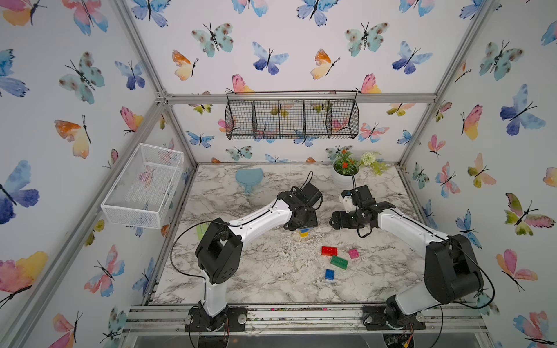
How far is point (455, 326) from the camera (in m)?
0.745
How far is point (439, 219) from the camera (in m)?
1.029
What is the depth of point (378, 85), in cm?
93.9
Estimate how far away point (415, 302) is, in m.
0.574
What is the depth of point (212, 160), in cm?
126.1
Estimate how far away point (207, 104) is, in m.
0.996
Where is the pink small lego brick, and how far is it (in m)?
(354, 253), 0.886 m
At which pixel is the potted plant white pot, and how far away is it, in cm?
(345, 168), 101.6 cm
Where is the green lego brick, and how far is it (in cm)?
(341, 263), 86.4 cm
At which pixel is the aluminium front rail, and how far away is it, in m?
(472, 319), 0.763 m
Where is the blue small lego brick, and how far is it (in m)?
(329, 274), 0.837 m
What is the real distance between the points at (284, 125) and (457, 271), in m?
0.826
